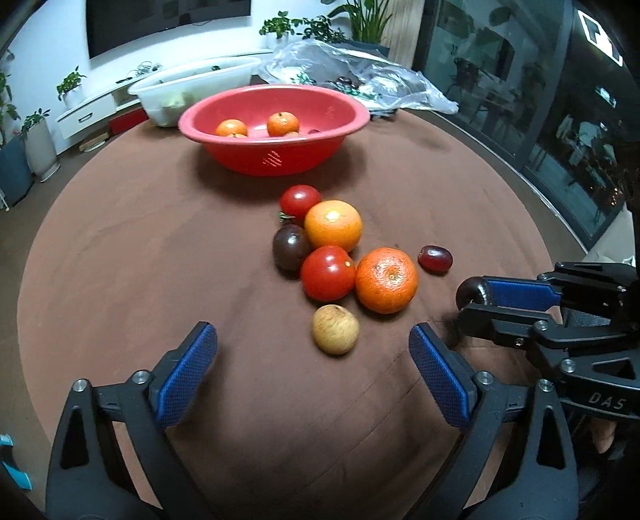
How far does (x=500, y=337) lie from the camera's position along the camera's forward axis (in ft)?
0.287

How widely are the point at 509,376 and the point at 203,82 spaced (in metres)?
0.451

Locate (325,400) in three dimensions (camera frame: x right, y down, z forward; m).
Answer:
(0.007, 0.076, 0.115)

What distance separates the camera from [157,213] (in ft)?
0.618

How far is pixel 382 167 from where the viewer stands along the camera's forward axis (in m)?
0.256

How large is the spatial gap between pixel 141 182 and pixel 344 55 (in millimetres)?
387

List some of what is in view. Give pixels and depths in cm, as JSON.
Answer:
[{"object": "dark plum", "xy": [290, 247], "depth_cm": 14.7}, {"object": "red tomato", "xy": [327, 273], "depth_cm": 13.3}, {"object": "small tan fruit", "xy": [335, 329], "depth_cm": 11.9}, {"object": "red bowl", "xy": [276, 160], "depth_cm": 19.3}, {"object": "red grape", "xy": [435, 259], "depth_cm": 16.5}, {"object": "mandarin", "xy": [386, 280], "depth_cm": 13.2}]

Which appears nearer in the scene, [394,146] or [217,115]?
[217,115]

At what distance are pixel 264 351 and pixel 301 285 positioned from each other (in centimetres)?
4.9

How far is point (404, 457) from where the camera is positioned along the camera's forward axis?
94 millimetres

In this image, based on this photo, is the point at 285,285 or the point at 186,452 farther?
the point at 285,285

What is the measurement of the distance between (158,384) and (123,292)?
116mm

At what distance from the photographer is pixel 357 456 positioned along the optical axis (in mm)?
95

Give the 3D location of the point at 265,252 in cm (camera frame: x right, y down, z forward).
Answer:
(-3.3, -0.3, 17.2)

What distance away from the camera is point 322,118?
27.7cm

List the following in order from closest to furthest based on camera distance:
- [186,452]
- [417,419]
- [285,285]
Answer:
[186,452], [417,419], [285,285]

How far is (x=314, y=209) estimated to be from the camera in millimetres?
156

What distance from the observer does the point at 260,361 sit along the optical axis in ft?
0.411
